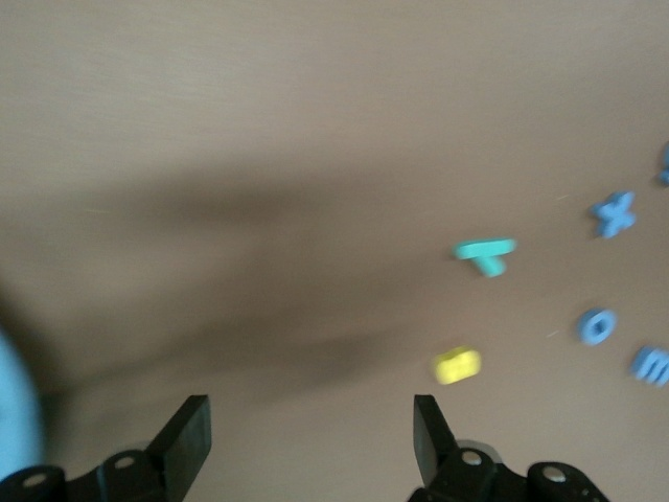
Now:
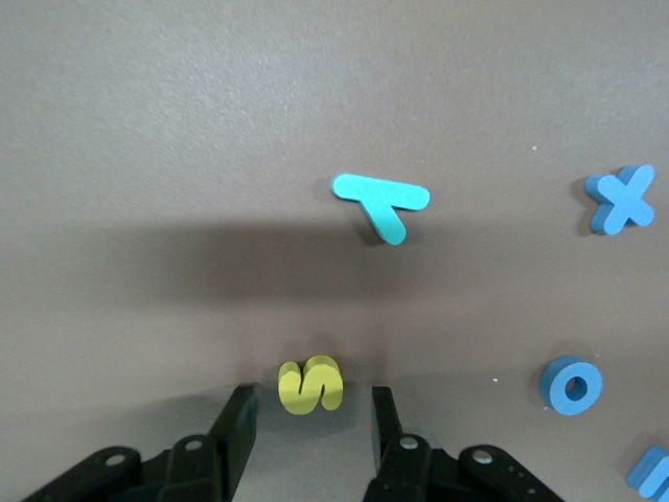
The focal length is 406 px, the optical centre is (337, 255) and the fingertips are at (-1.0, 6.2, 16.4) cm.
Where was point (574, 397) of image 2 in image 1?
[598, 333]
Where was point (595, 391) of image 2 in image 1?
[611, 325]
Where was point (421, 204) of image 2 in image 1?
[512, 248]
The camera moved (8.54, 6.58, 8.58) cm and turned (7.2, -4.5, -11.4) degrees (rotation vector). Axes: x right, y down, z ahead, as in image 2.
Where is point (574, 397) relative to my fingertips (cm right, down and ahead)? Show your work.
Same point in image 1: (598, 333)
Lens distortion: small
Without the rotation = (598, 333) rotated by (-7.2, 4.5, 11.4) degrees = (630, 453)
Disparity in x = 630 - 574 = 56 px
Pixels from centre = 630 - 337 = 293 px
Depth = (focal length * move right - pixels from centre * move ahead) / disparity = (406 * 8.54 - 293 * 8.58) / 56 = (3467.24 - 2513.94) / 56 = 953.3 / 56 = 17.0 cm
Right of the camera ~ 10.0 cm
Down from the camera ~ 6.1 cm
From the fingertips = (right, down, depth) - fingertips = (10.0, 6.1, 17.0) - (-1.0, 6.2, 16.4) = (11.0, -0.1, 0.6) cm
Would the fingertips close on that exact spot? no
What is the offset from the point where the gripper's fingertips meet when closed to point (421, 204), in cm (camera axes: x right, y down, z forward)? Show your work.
Same point in image 1: (512, 248)
Lens distortion: small
Without the rotation = (512, 248) rotated by (-7.2, 4.5, 11.4) degrees = (546, 339)
Disparity in y = 339 - 204 = 135 px
Pixels from centre = 339 - 255 = 84 px
Depth = (focal length * move down - pixels from centre * move ahead) / disparity = (406 * 6.58 - 84 * 8.58) / 135 = (2671.48 - 720.72) / 135 = 1950.76 / 135 = 14.5 cm
Right of the camera = (x - centre x) * depth / focal length = (421 - 337) * 14.5 / 406 = 3.0 cm
Down from the camera = (y - centre y) * depth / focal length = (204 - 255) * 14.5 / 406 = -1.8 cm
From the fingertips = (right, down, depth) - fingertips = (3.0, -1.8, 14.5) - (-1.0, 6.2, 16.4) = (4.0, -8.0, -1.9) cm
Would the fingertips close on that exact spot? no
